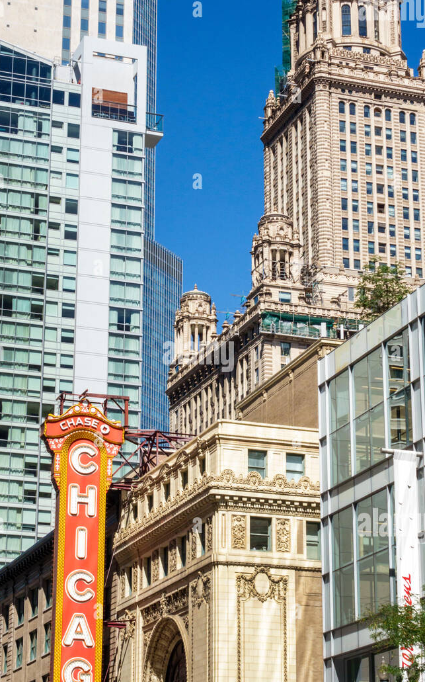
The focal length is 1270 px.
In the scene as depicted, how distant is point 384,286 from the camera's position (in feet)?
231

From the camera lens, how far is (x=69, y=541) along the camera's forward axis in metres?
69.1

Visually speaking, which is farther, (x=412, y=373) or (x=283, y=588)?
(x=283, y=588)

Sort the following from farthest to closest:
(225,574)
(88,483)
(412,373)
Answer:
(88,483)
(225,574)
(412,373)

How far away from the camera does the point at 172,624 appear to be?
210 feet

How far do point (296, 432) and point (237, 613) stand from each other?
32.7 ft

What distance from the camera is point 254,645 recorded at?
191 feet

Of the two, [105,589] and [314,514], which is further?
[105,589]

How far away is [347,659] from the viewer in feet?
138

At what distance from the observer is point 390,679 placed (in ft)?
128

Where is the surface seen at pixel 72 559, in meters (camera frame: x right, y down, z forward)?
(-7.62, 11.89, 68.86)

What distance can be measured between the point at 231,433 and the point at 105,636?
17883 millimetres

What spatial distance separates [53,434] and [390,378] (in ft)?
107

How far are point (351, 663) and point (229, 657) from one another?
646 inches

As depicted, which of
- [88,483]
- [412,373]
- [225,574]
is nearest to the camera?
[412,373]

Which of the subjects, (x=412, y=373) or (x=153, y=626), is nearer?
(x=412, y=373)

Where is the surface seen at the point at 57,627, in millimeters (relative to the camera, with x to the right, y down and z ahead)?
(-8375, 15428, 68169)

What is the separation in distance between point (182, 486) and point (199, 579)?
20.0 feet

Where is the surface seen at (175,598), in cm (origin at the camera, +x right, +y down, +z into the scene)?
(-186, 1293, 6354)

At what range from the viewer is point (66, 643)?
223ft

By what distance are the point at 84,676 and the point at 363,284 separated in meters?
26.8

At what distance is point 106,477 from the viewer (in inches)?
2787

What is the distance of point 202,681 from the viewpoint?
58.5 m
